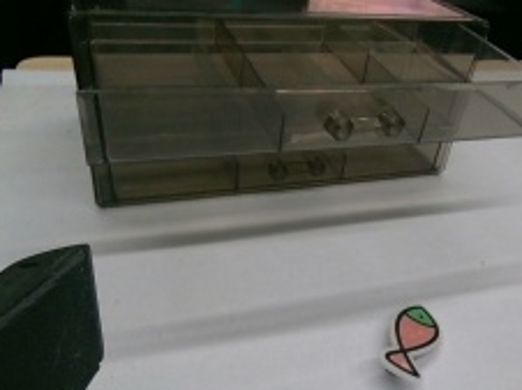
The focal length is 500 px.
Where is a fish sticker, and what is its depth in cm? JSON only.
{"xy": [416, 328], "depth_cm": 23.5}
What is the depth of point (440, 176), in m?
0.36
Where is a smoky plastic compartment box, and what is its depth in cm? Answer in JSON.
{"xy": [389, 68], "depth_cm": 28.8}
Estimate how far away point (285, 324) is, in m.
0.23
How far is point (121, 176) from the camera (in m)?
0.28
